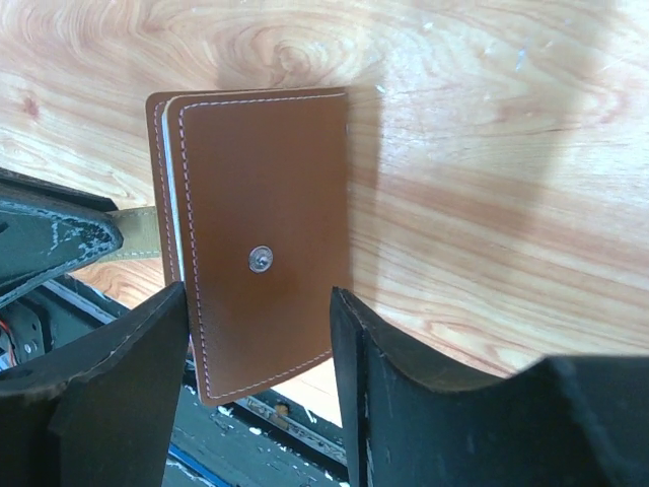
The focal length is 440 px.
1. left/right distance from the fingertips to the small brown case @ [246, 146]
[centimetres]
left: 0.4
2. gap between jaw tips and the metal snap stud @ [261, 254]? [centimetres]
1.4
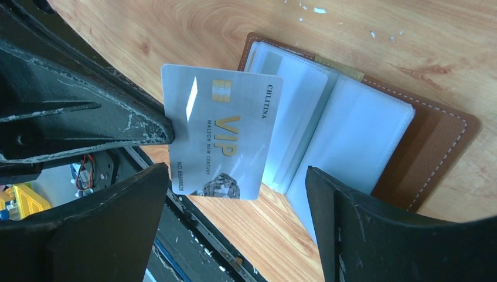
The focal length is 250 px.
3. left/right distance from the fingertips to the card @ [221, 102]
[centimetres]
left: 0.6
